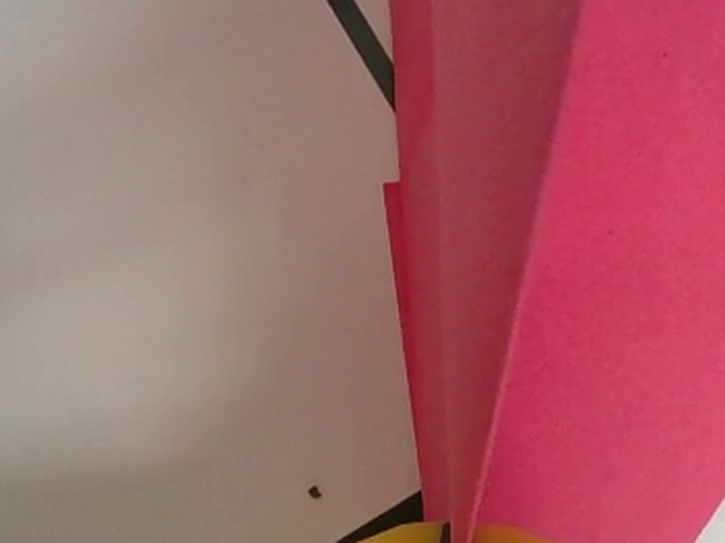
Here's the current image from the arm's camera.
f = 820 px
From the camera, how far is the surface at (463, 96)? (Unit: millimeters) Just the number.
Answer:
123
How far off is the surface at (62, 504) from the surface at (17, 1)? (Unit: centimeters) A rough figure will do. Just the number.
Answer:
8
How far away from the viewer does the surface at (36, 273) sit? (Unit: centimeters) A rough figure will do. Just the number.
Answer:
12
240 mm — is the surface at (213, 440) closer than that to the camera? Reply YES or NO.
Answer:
YES
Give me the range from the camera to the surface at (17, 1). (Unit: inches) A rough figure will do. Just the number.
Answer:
5
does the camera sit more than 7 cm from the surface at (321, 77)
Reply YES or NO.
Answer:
YES
